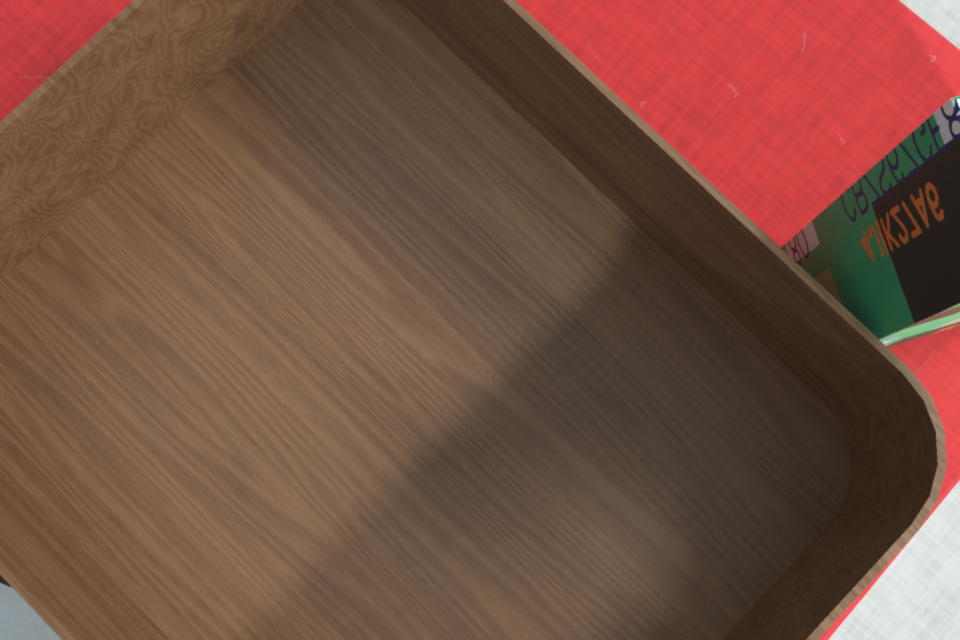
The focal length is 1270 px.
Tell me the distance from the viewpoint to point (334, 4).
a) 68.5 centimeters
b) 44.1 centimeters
b)
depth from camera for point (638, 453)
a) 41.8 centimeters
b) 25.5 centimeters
a)
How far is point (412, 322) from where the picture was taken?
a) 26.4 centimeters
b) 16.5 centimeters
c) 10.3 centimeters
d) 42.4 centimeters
d)
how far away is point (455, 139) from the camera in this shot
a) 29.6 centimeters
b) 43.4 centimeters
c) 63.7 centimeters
b)
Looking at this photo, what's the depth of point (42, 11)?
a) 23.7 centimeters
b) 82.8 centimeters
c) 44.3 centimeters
c)
